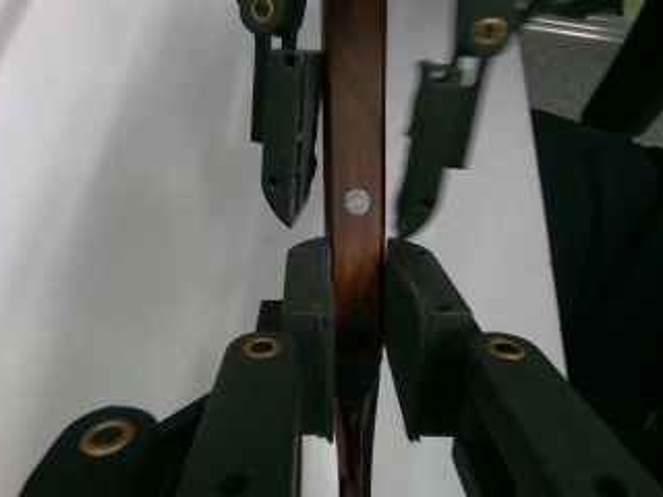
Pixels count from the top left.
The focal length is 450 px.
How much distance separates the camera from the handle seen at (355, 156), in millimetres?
About 86 millimetres from the camera.

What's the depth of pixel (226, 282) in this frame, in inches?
Approximately 6 inches.

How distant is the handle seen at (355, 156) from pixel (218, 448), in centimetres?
Somewhere around 6 centimetres.

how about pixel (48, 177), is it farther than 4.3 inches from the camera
Yes

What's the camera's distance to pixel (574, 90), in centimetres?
Pixel (574, 90) sits about 91 centimetres away.

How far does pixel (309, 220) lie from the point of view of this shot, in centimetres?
That's 17 centimetres.

